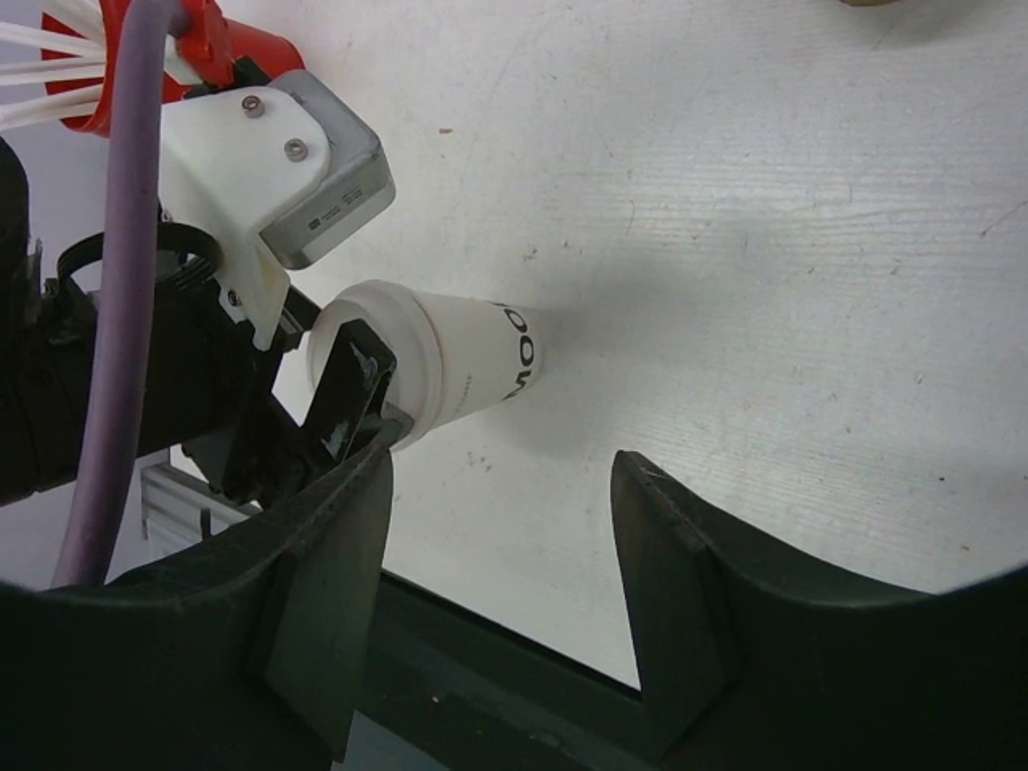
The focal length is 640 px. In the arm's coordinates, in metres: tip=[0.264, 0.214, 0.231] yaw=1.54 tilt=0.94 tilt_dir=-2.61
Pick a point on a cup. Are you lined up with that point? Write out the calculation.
Cup: at (469, 354)
Spot straight below the gripper: (759, 379)
Gap right in the picture ≈ -0.129 m
Gap up in the picture ≈ 0.012 m
Picture right, in the arm's axes = (cos(yaw), sin(yaw)) = (cos(1.54), sin(1.54)) = (0.031, 1.000)
Picture up, in the arm's axes = (-sin(yaw), cos(yaw)) = (-1.000, 0.031)
Move = gap right × picture right + gap up × picture up = -0.129 × (0.031, 1.000) + 0.012 × (-1.000, 0.031) = (-0.016, -0.129) m
Target = tip + move = (0.264, 0.214) + (-0.016, -0.129) = (0.248, 0.085) m
Length of the move = √((-0.016)² + (-0.129)²) = 0.130 m
Lined up (within 0.02 m)? 0.130 ≥ 0.02, so no
